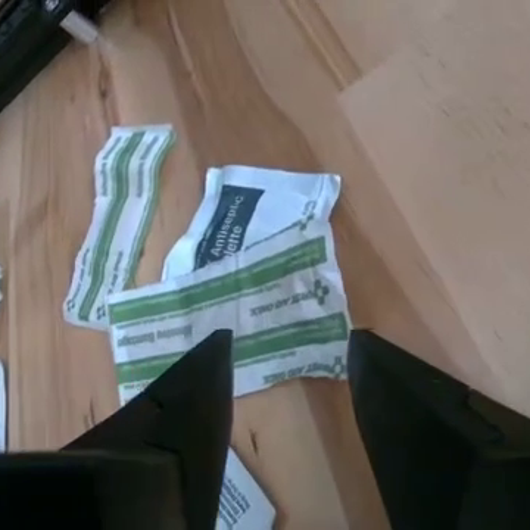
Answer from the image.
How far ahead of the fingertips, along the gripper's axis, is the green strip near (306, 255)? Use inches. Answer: ~1.3in
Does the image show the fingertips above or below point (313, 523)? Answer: above
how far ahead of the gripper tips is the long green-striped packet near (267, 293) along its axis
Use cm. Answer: ~3.2cm
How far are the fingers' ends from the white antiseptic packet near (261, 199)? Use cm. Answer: ~6.0cm
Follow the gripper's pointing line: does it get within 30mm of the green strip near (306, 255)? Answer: yes
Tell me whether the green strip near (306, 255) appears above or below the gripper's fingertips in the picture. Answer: above
